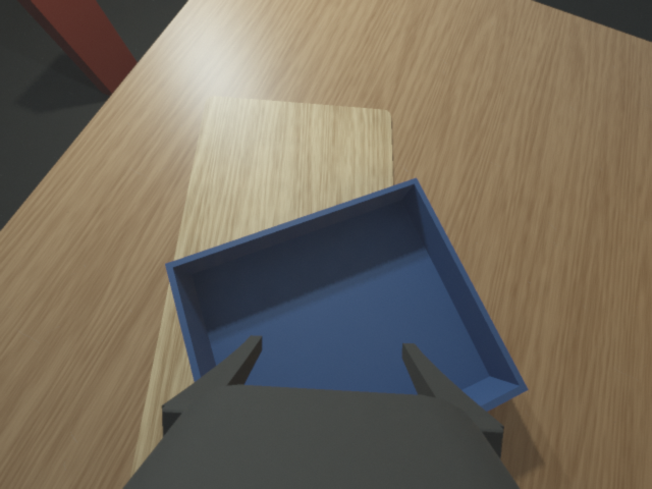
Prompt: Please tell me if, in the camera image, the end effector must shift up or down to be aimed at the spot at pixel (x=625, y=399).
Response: Direction: down.

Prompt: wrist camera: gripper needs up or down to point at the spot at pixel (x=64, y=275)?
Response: Head up to aim at the spot at pixel (x=64, y=275).

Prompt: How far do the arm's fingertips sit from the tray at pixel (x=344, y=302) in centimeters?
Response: It's 12.6 centimetres.

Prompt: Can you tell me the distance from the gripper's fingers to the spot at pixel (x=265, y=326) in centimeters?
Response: I'd put it at 13.2 centimetres.

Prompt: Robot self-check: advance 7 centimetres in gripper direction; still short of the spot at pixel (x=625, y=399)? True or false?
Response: true

